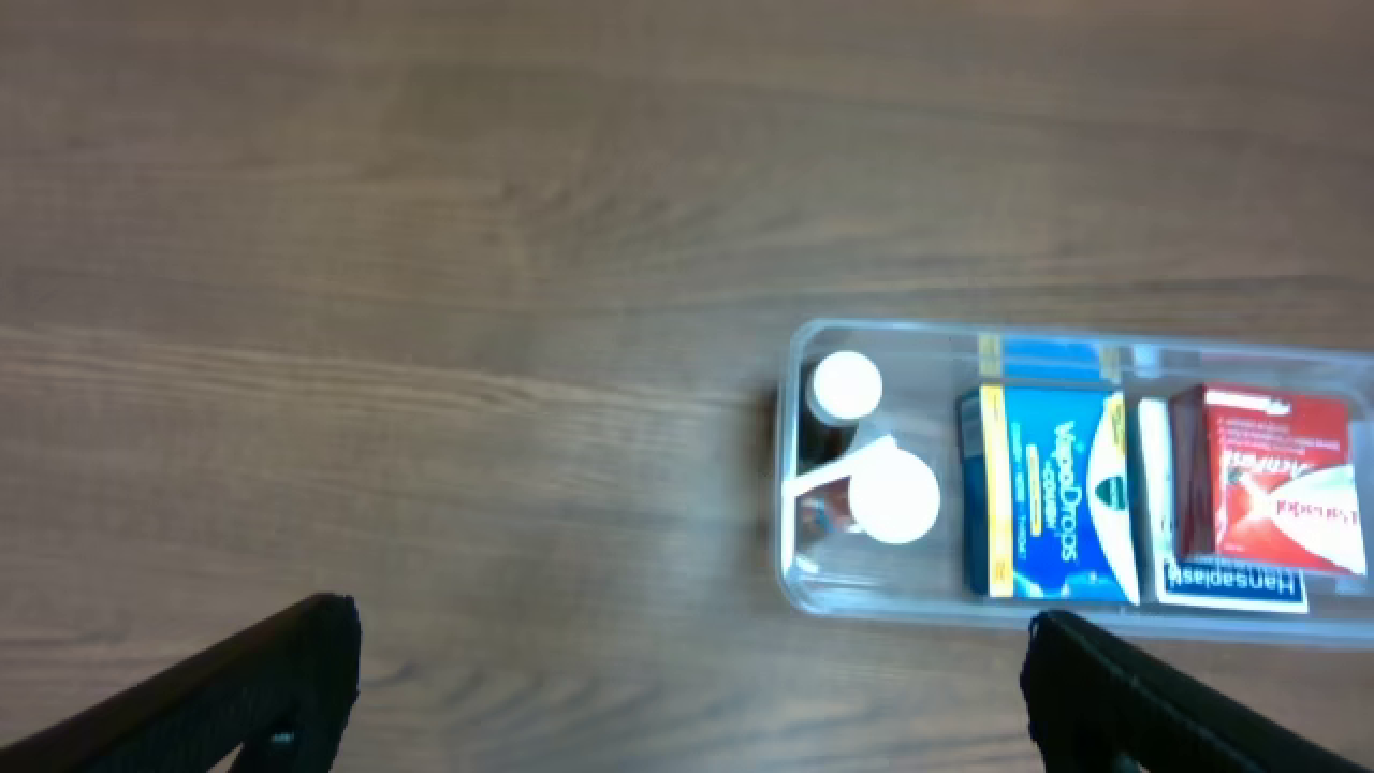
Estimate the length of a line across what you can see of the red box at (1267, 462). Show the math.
Physical size ~ 8.6 cm
Edge pixels: (1267, 391), (1267, 563)
Size in pixels = 563 - 391 = 172 px
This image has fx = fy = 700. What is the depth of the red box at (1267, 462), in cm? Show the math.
Distance = focal length * physical size / size in pixels = 700 * 8.6 / 172 = 35.0 cm
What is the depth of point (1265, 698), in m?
0.39
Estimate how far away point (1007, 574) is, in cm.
36.2
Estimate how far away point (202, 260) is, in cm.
41.0
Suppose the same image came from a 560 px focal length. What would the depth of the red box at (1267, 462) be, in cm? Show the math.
Distance = focal length * physical size / size in pixels = 560 * 8.6 / 172 = 28.0 cm
